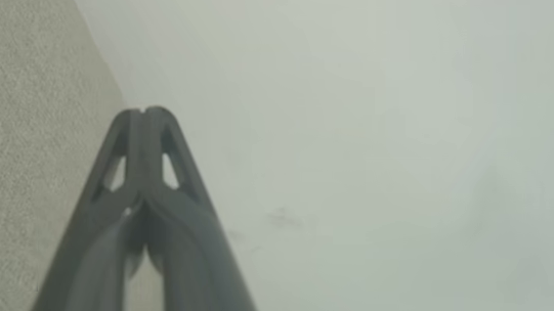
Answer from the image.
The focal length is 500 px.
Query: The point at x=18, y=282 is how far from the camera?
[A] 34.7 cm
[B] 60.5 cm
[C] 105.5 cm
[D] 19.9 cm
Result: D
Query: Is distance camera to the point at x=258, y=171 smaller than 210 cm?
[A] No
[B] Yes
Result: B
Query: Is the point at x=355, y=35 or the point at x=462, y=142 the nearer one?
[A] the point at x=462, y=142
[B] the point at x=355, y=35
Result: B
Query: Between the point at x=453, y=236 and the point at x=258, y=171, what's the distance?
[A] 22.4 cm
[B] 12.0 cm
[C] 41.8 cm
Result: C
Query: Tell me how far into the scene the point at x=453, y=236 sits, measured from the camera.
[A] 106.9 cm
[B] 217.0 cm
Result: A
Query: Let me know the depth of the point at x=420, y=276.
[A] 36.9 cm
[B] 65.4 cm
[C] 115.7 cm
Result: C
